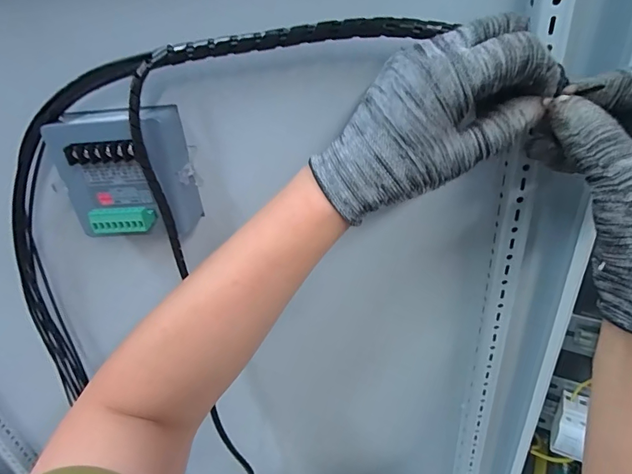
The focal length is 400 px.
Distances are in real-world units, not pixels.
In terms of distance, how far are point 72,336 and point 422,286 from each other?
1.176 ft

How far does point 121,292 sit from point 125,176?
177 mm

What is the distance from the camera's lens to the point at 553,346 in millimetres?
350

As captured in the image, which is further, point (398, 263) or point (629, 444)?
point (398, 263)

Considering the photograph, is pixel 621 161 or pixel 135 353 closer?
pixel 621 161

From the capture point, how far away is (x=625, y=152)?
0.642 ft

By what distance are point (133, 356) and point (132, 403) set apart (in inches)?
1.16

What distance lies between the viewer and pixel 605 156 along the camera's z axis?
19.9 centimetres

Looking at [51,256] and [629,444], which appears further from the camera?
[51,256]

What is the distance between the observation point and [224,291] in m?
0.26

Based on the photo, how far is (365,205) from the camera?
0.24 m

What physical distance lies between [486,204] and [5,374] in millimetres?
583

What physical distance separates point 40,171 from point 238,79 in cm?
18.2

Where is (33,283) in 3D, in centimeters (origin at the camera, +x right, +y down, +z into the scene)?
(-26.5, 4.4, 37.3)

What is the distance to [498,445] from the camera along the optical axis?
470 mm

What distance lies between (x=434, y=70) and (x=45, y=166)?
1.003ft

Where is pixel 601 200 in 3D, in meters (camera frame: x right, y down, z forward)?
(0.143, -0.018, 0.200)

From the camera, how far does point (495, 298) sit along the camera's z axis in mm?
340

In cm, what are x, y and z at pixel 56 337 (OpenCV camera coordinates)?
(-26.6, 10.3, 40.7)

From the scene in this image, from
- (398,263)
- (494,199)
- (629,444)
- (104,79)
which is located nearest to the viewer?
(629,444)

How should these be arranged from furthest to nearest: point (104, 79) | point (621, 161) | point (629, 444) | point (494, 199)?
1. point (494, 199)
2. point (104, 79)
3. point (629, 444)
4. point (621, 161)

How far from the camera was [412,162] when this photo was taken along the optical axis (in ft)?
0.72

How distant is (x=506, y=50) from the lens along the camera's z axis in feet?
0.65
